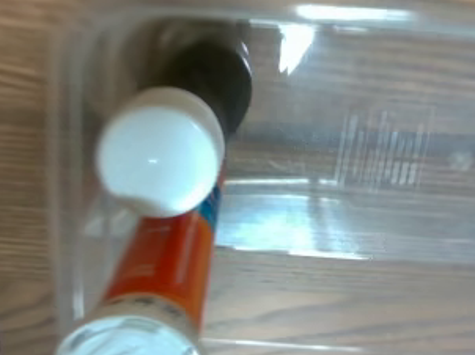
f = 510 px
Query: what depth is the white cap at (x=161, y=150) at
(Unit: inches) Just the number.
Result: 4.7
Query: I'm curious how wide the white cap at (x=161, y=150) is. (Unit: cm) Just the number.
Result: 2.8
